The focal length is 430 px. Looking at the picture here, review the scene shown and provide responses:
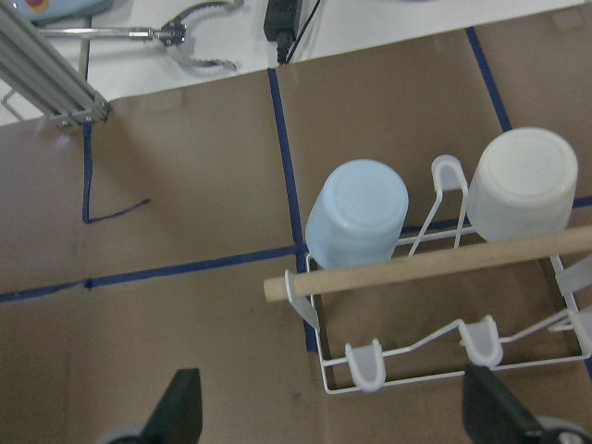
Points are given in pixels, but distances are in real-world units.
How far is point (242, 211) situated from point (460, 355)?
0.26 meters

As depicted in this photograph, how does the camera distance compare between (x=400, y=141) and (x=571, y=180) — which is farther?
(x=400, y=141)

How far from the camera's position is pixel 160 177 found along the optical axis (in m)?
0.50

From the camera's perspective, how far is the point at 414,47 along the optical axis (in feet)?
1.65

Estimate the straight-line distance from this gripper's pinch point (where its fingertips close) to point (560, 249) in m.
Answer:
0.16

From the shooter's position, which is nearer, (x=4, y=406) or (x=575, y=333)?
(x=575, y=333)

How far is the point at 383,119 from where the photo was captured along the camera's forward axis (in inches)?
18.87

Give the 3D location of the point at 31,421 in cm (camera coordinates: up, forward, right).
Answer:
(-20.0, 42.8, -26.7)

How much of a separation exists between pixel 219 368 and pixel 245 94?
31.3 centimetres

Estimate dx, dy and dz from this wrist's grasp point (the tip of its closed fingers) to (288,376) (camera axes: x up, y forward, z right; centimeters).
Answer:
(-8.8, 24.6, -2.1)

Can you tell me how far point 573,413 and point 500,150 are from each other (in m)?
0.24

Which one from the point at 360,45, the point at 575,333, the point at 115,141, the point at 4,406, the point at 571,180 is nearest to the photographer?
the point at 571,180

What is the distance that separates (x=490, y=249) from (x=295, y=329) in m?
0.23

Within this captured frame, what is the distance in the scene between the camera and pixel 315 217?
311mm

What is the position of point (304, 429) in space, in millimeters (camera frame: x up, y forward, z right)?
(-188, 389, 6)

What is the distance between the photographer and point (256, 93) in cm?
51.7

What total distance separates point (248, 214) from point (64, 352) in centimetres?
24.0

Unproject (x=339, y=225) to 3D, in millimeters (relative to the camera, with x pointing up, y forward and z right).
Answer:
(-2, 287, 27)

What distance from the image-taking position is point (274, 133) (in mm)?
495

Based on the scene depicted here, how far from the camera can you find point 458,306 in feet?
1.32

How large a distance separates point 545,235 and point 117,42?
2.234 ft

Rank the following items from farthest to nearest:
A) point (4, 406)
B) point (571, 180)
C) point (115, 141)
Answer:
point (115, 141)
point (4, 406)
point (571, 180)

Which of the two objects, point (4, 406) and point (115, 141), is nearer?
point (4, 406)

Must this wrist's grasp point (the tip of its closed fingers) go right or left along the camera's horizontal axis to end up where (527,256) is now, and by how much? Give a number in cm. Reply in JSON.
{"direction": "right", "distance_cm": 11.7}

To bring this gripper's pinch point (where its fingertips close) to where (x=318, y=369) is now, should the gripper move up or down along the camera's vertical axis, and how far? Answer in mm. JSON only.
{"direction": "down", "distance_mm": 81}

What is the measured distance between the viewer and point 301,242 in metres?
0.45

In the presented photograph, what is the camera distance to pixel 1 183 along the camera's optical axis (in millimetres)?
533
